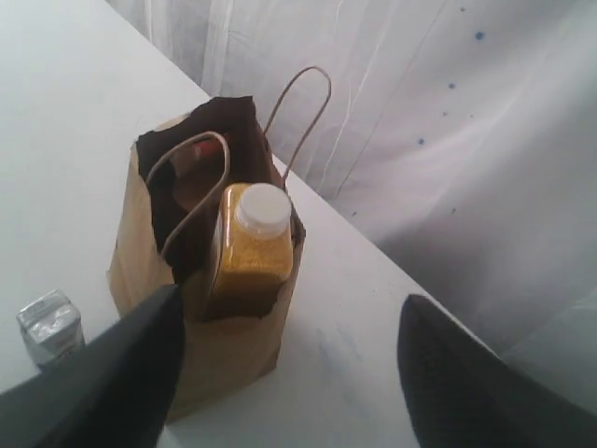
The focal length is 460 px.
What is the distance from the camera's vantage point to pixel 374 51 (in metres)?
0.70

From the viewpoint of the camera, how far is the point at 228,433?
0.52 m

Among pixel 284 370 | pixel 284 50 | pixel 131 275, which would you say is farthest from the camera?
pixel 284 50

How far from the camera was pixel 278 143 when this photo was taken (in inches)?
37.26

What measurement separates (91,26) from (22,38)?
134mm

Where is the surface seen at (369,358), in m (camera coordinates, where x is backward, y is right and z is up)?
(-0.615, 0.096, -0.207)

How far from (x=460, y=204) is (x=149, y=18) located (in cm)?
80.8

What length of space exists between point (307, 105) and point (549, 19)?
419 millimetres

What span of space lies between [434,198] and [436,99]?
0.539 feet

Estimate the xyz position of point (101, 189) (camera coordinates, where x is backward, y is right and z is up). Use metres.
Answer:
(-0.691, -0.294, 0.021)

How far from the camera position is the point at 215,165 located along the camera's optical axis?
0.50m

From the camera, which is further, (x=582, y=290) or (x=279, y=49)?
(x=279, y=49)

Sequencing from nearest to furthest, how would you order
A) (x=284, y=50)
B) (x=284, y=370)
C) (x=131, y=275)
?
(x=131, y=275), (x=284, y=370), (x=284, y=50)

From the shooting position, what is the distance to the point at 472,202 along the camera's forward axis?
70.8 cm

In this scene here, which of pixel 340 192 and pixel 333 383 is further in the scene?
pixel 340 192

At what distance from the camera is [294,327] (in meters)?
0.62

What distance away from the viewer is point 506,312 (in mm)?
758

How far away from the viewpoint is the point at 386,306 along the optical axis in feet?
2.21

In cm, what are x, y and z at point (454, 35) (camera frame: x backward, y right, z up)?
(-61.4, 20.8, 22.2)

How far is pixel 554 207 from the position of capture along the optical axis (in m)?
0.63

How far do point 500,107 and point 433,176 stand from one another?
0.16 m

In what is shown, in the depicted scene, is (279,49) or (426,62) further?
(279,49)

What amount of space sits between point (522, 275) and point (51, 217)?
0.69m
